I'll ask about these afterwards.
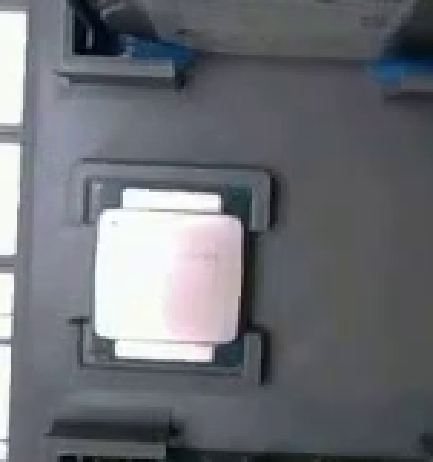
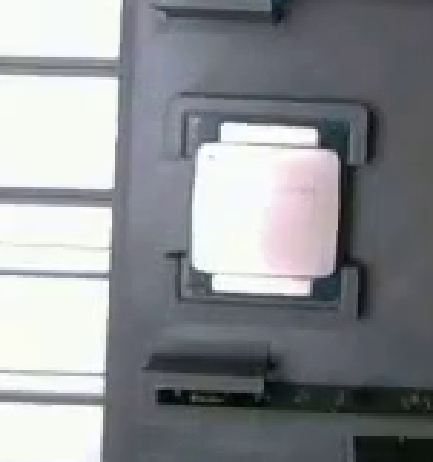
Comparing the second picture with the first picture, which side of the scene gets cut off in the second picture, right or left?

Right.

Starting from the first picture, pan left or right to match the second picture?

Left.

